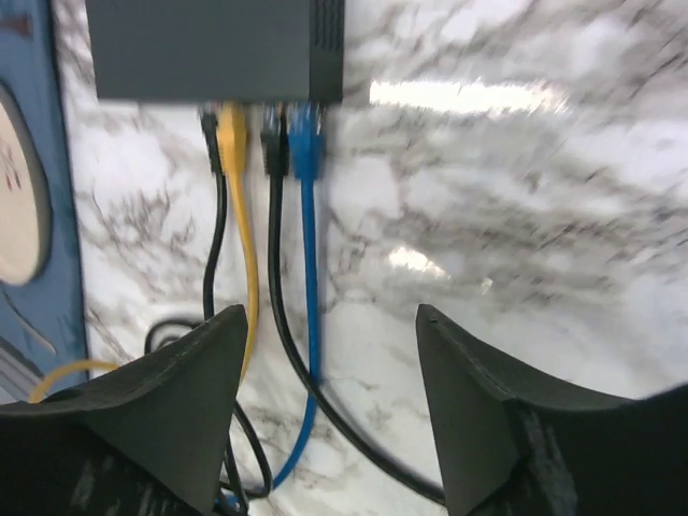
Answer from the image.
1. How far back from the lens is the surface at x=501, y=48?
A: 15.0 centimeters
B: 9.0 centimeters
A
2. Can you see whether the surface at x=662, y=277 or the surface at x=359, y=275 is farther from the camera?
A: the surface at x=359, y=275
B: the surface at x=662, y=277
A
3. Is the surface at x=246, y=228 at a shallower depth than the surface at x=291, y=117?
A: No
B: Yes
A
